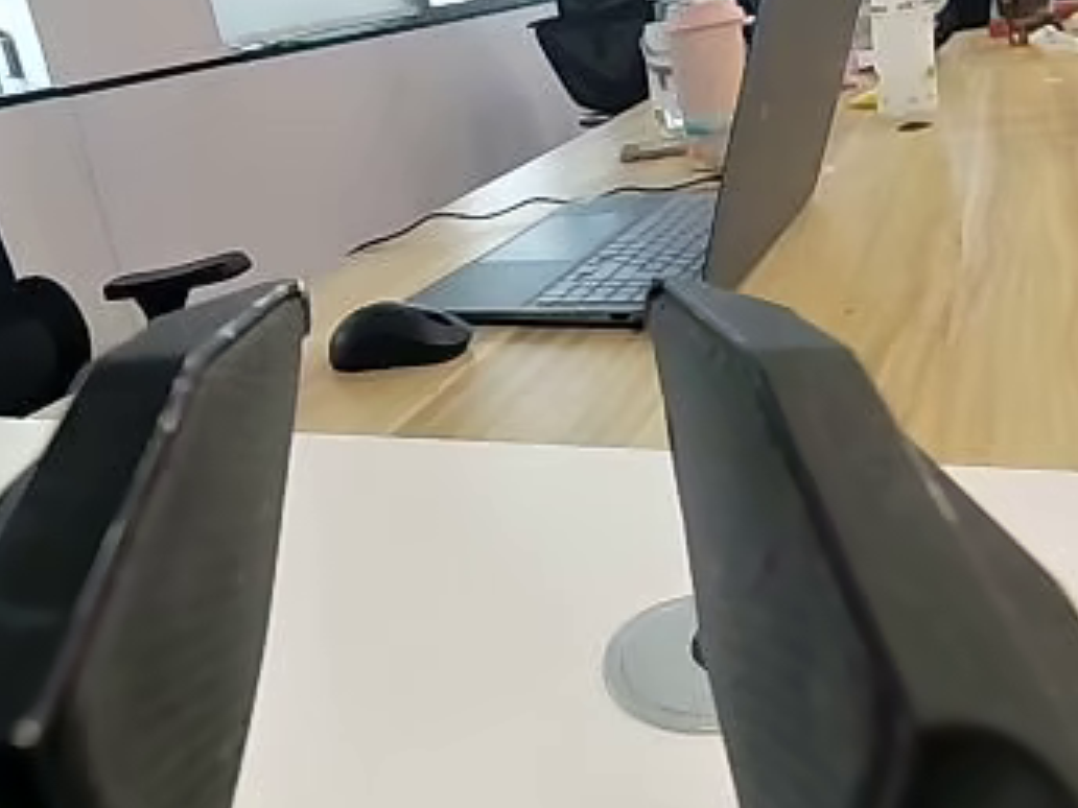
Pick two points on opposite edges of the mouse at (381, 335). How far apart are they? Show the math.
True span ≈ 9.2 cm
Edge pixels: (331, 341), (471, 327)
Span in pixels = √((471 − 331)² + (341 − 327)²) = 141 px
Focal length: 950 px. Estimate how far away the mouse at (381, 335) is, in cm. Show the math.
Depth = focal length × true span ÷ span in pixels = 950 × 9.2 ÷ 141 = 62.0 cm
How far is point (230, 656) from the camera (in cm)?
7.4
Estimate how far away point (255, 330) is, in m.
0.083
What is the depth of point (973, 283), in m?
0.546
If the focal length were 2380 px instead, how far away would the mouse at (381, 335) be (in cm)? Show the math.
Depth = focal length × true span ÷ span in pixels = 2380 × 9.2 ÷ 141 = 155.3 cm
